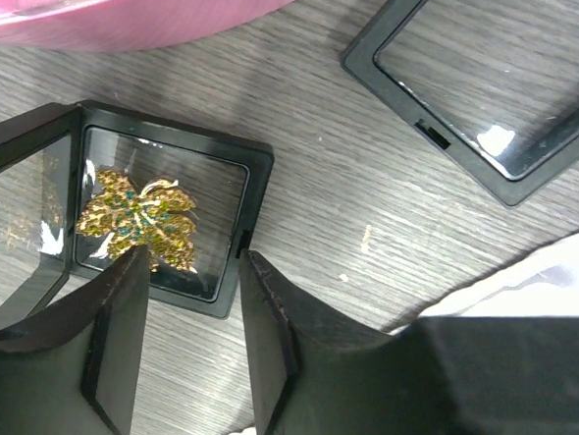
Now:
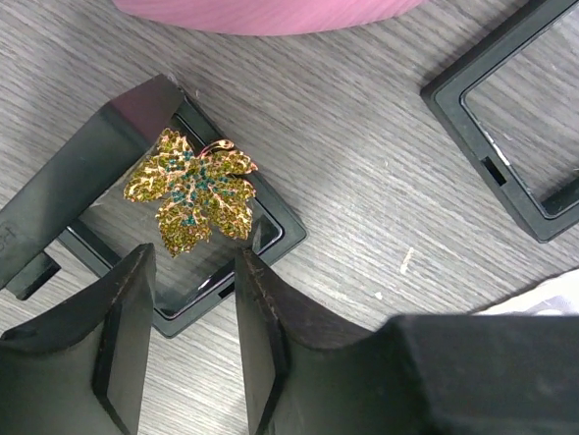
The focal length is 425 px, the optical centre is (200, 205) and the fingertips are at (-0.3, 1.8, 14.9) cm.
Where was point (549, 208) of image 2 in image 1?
[512, 168]
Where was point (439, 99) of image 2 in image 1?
[349, 64]
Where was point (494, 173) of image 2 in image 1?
[433, 136]
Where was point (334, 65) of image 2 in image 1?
[241, 45]
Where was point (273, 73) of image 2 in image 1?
[182, 63]
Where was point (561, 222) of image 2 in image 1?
[530, 182]
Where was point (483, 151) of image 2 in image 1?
[414, 114]
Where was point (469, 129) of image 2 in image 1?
[392, 91]
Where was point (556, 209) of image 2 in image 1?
[521, 168]
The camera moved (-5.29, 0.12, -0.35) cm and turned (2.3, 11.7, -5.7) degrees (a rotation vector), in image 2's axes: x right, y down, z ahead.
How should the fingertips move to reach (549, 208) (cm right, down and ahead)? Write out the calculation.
Match in image 1: (512, 168)
Lens distortion: small
Without the rotation = (512, 168) rotated by (-2.3, -11.7, 5.7) degrees = (395, 212)
Shift in x = 395 - 549 = -154 px
Pixels from centre = 395 - 200 = 195 px
Depth = (focal length * move right - pixels from centre * move ahead) / shift = (425 * (-5.29) - 195 * (-0.35)) / (-154) = (-2248.25 - (-68.25)) / (-154) = -2180 / (-154) = 14.2 cm
Right of the camera = (x - centre x) * depth / focal length = (549 - 200) * 14.2 / 425 = 11.7 cm
Down from the camera = (y - centre y) * depth / focal length = (208 - 205) * 14.2 / 425 = 0.1 cm
From the fingertips = (right, down, depth) - fingertips = (11.7, 0.1, 14.2) - (-0.3, 1.8, 14.9) = (12.0, -1.7, -0.7) cm
Between the fingers? no
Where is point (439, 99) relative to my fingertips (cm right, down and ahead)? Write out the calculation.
Match in image 1: (349, 64)
Lens distortion: small
Without the rotation = (349, 64) rotated by (-2.3, -11.7, 5.7) degrees = (267, 100)
Shift in x = 267 - 439 = -172 px
Pixels from centre = 267 - 200 = 67 px
Depth = (focal length * move right - pixels from centre * move ahead) / shift = (425 * (-5.29) - 67 * (-0.35)) / (-172) = (-2248.25 - (-23.45)) / (-172) = -2224.8 / (-172) = 12.9 cm
Right of the camera = (x - centre x) * depth / focal length = (439 - 200) * 12.9 / 425 = 7.3 cm
Down from the camera = (y - centre y) * depth / focal length = (99 - 205) * 12.9 / 425 = -3.2 cm
From the fingertips = (right, down, depth) - fingertips = (7.3, -3.2, 12.9) - (-0.3, 1.8, 14.9) = (7.6, -5.0, -2.0) cm
Between the fingers? no
